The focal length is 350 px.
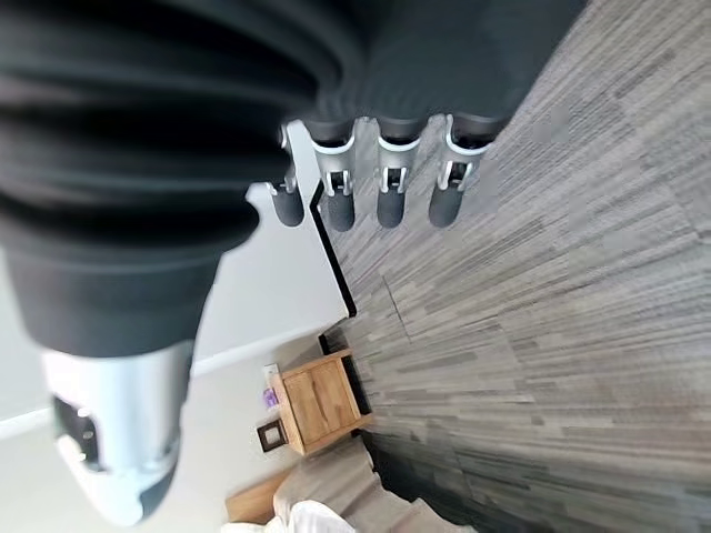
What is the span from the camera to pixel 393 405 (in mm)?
1300

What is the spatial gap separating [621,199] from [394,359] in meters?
0.81

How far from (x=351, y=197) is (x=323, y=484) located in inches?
52.83

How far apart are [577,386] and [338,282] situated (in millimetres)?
870

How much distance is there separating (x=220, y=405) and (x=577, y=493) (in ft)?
4.21

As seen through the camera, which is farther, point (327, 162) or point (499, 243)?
point (499, 243)

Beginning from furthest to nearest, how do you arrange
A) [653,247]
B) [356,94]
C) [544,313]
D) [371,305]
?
[371,305], [544,313], [653,247], [356,94]

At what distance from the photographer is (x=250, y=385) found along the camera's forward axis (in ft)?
5.18

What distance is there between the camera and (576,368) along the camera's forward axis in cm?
69.4

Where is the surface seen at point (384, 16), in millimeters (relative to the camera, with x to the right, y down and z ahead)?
(8, -46, 60)

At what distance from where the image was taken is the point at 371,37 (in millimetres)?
62

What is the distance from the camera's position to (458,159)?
123mm

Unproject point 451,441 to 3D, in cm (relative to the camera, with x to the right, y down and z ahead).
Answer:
(34.5, 47.9, 107.1)

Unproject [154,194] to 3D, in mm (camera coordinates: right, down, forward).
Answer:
(-31, -15, 59)

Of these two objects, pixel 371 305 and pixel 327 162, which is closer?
pixel 327 162

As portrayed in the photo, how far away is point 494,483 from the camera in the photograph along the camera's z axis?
0.97 metres

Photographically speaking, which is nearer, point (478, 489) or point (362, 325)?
point (478, 489)

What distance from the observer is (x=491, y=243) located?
0.79 metres

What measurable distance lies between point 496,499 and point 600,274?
71.5 centimetres

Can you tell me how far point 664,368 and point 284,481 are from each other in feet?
4.46

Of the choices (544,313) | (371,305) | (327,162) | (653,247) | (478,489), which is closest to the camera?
(327,162)

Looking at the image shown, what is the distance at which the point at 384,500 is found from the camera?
1.01 m

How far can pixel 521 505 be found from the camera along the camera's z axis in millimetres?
905
